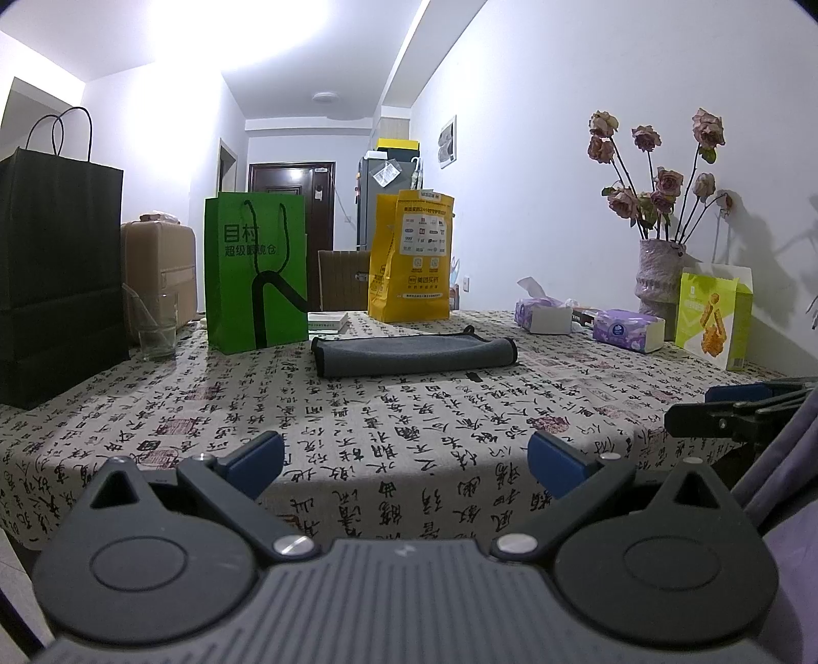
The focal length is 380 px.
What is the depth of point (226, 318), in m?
0.577
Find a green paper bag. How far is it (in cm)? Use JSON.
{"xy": [254, 234], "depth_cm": 58.7}
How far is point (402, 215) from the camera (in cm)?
83.4
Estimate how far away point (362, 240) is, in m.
3.465
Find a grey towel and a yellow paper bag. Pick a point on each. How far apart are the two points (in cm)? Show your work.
Grey towel: pixel (444, 358), depth ≈ 52.9 cm
Yellow paper bag: pixel (413, 222), depth ≈ 82.9 cm
Difference in the image plane ≈ 29.3 cm
Depth difference = 82.9 - 52.9 = 30.0 cm
Distance = √(difference in the image plane² + depth difference²) = √(29.3² + 30.0²) = 41.9 cm
